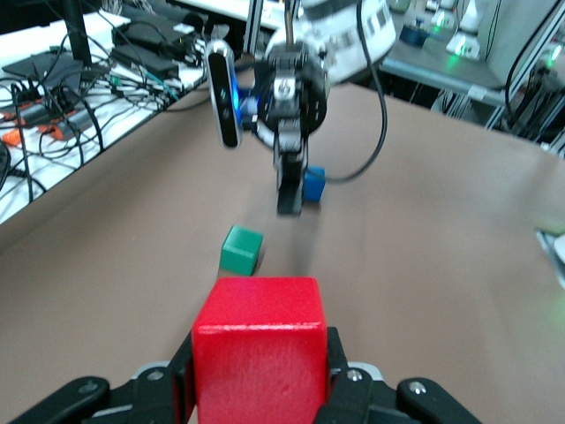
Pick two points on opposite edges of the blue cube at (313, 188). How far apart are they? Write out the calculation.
True size ~ 7.1 cm
Endpoints: (312, 201), (316, 166)
Size in the image = sqrt((316 - 312)**2 + (201 - 166)**2) = 35 px
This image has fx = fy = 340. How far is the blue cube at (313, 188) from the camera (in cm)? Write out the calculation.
Distance = focal length * true size / size in the image = 340 * 7.1 / 35 = 69.0 cm
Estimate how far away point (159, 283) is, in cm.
47.7
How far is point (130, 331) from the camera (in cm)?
41.7
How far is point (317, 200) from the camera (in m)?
0.70
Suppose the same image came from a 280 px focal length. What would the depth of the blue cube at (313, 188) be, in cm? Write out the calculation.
Distance = focal length * true size / size in the image = 280 * 7.1 / 35 = 56.8 cm
